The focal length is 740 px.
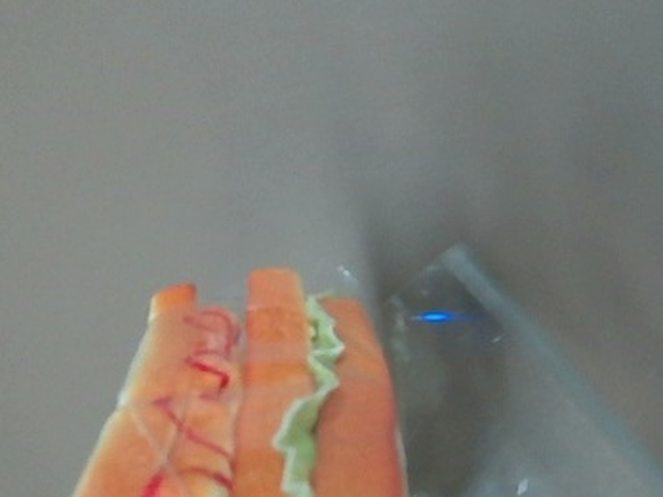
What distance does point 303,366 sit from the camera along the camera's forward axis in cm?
12.0

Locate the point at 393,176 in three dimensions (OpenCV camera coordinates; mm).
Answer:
(31, -36, 372)

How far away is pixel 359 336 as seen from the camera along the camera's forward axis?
135 millimetres

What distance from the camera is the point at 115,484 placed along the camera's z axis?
0.10 meters

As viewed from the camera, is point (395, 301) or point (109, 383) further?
point (109, 383)

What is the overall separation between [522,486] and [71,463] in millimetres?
243

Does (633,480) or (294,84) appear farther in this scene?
(294,84)

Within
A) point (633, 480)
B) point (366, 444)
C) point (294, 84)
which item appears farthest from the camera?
point (294, 84)

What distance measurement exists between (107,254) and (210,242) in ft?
0.20

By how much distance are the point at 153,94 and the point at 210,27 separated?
0.154 feet

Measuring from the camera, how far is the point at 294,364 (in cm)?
12.0

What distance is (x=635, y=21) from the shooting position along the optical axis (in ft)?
1.16

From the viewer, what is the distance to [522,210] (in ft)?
1.17

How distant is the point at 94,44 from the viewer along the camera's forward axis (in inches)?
16.18

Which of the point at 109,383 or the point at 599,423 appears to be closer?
the point at 599,423

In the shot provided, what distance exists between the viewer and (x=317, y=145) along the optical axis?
38.1cm

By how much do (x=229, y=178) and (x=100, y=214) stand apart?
0.08m

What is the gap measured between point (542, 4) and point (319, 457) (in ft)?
1.04

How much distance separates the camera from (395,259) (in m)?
0.37

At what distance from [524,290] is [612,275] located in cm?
4.1

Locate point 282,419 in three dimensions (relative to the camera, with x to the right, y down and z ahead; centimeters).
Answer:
(-0.7, 2.5, 10.7)

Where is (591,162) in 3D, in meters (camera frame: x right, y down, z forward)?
(0.123, -0.040, 0.353)

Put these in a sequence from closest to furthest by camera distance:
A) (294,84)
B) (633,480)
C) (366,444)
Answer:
(366,444), (633,480), (294,84)
